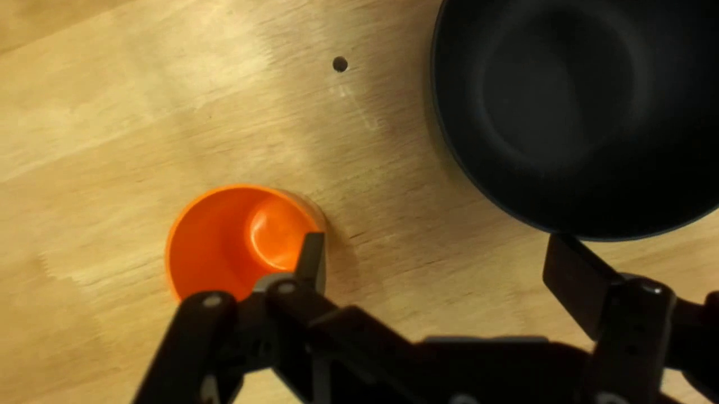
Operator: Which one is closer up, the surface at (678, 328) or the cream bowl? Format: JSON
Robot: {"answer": null}
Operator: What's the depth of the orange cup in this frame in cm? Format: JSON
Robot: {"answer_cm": 24.6}
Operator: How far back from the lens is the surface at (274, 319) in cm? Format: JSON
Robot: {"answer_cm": 11.0}
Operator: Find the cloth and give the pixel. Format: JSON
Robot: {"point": null}
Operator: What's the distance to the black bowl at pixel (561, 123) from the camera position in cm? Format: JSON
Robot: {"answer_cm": 25.4}
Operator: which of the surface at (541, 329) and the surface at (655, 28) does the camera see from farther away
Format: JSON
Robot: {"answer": "surface at (541, 329)"}
